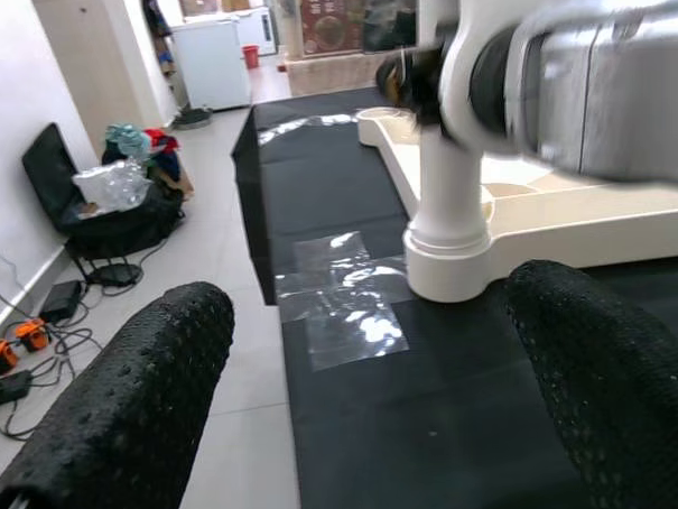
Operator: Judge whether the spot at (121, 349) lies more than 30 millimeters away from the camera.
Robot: yes
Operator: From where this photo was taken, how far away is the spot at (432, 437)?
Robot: 223 millimeters
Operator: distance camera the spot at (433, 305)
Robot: 313 millimeters
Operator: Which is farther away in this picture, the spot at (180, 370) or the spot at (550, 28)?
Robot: the spot at (550, 28)
